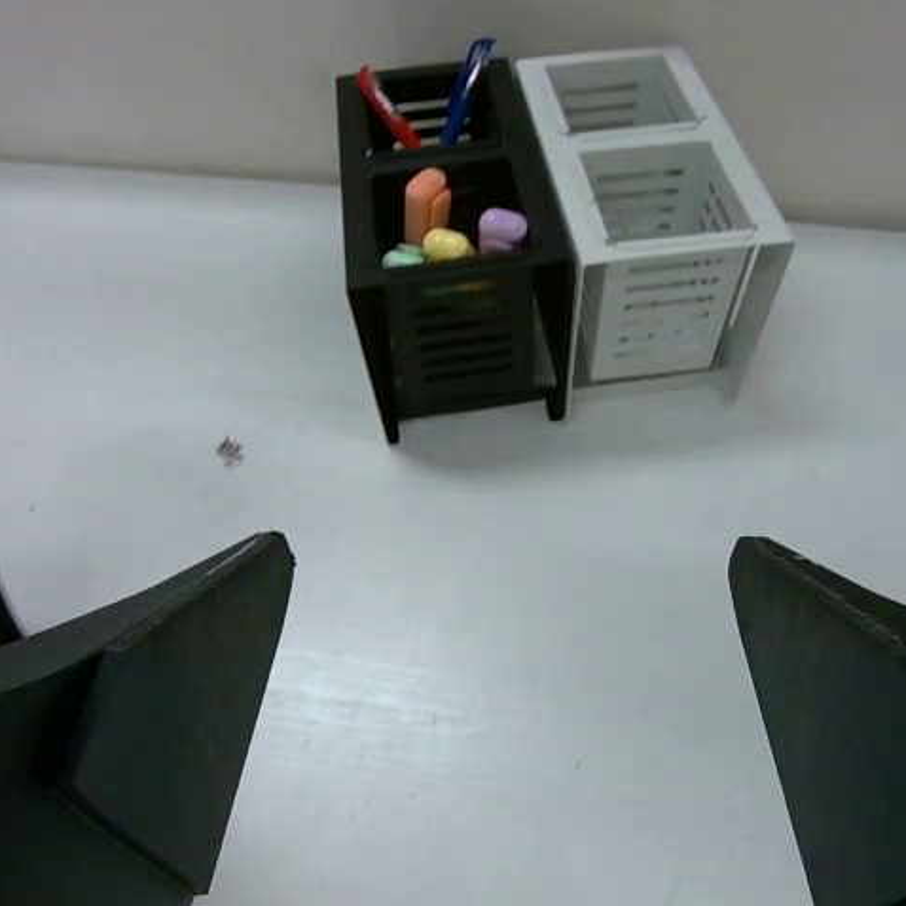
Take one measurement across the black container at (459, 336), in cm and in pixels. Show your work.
Real span ~ 21.0 cm
Edge pixels: (431, 66), (478, 408)
Apparent span = sqrt((478 - 431)**2 + (408 - 66)**2) = 345 px
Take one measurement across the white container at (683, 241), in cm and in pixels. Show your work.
Real span ~ 20.4 cm
Edge pixels: (637, 50), (693, 371)
Apparent span = sqrt((693 - 637)**2 + (371 - 50)**2) = 326 px
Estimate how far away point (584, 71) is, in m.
0.461
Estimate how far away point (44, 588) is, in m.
0.402
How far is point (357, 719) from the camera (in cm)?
36.0
